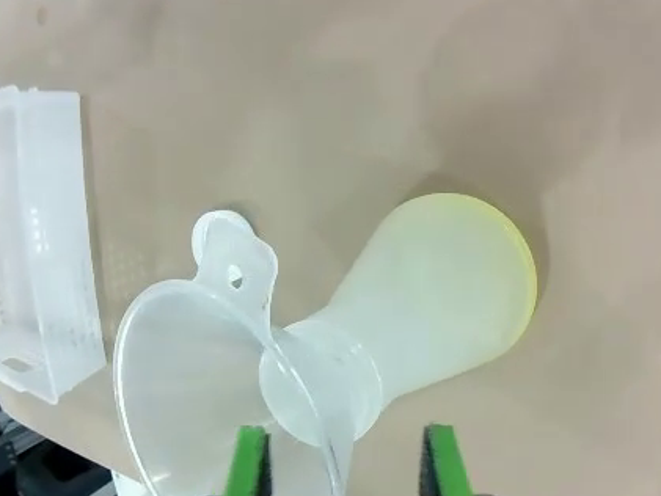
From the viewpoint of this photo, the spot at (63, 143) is 46.3 cm away.
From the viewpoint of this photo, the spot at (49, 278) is 47.0 cm away.
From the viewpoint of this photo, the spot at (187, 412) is 18.6 cm away.
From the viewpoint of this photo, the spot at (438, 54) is 31.5 cm away.
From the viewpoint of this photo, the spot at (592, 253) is 29.6 cm away.
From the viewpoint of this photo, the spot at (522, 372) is 33.0 cm away.
